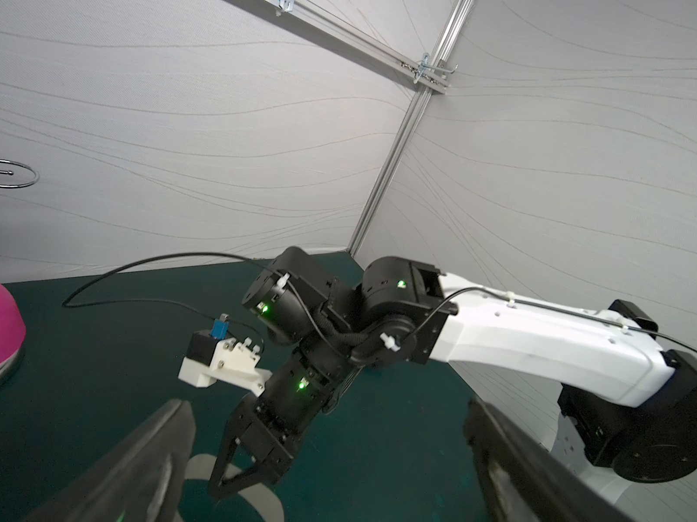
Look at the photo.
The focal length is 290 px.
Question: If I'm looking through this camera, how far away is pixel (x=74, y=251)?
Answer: About 0.54m.

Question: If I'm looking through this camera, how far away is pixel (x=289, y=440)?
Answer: About 0.26m.

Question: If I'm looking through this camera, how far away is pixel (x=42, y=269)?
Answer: About 0.52m.

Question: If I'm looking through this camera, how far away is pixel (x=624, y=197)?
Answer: About 0.60m.

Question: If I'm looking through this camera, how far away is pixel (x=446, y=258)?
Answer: About 0.86m.

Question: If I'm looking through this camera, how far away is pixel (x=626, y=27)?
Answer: About 0.58m.

